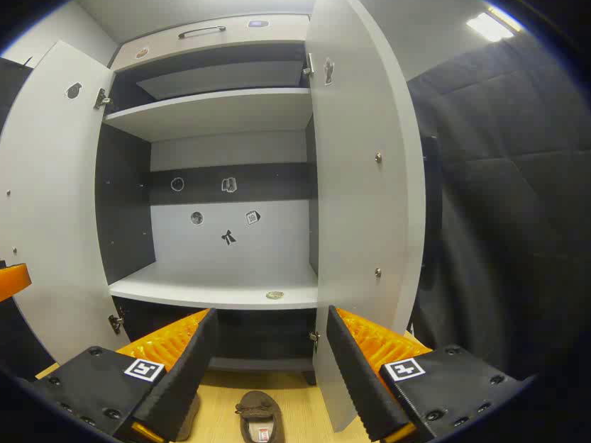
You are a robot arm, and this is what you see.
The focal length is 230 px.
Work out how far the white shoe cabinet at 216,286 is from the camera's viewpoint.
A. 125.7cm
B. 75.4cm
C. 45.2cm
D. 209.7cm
C.
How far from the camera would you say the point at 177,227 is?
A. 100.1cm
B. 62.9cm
B.
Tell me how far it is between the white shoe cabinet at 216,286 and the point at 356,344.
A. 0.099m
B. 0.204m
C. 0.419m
C.
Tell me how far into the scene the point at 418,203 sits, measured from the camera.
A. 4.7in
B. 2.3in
A.
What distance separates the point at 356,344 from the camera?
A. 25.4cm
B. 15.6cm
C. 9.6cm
C.
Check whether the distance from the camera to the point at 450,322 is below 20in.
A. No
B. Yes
A.
